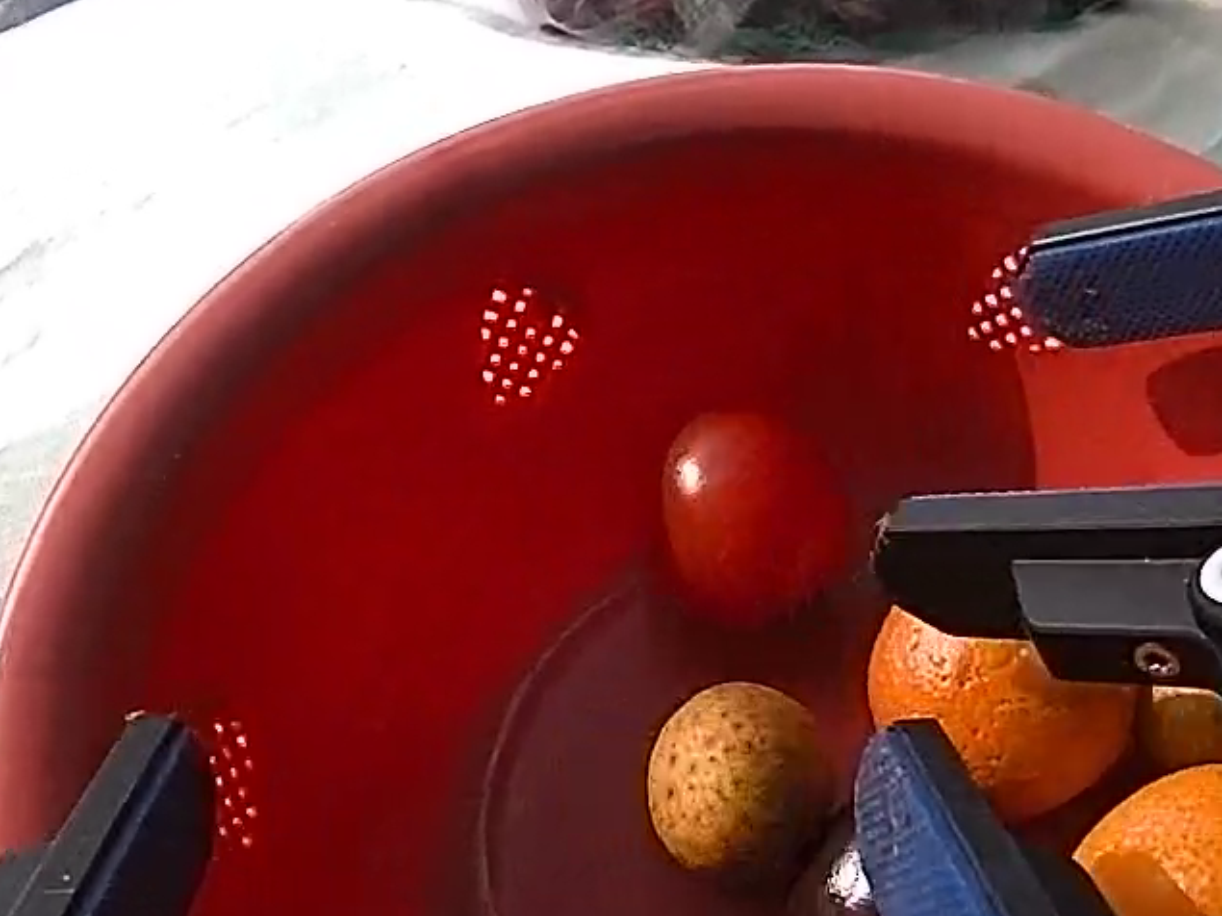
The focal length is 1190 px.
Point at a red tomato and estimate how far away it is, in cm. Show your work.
Position in the image: (755, 508)
Edges: (724, 412), (782, 616)
Size in pixels = sqrt((782 - 724)^2 + (616 - 412)^2) = 212 px
Physical size: about 3.0 cm
Depth = focal length * physical size / size in pixels = 1190 * 3.0 / 212 = 16.8 cm
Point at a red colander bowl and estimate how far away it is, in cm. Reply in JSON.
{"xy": [358, 534], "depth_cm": 16.7}
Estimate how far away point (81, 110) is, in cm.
32.8
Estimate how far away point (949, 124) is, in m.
0.168
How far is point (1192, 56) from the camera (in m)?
0.269
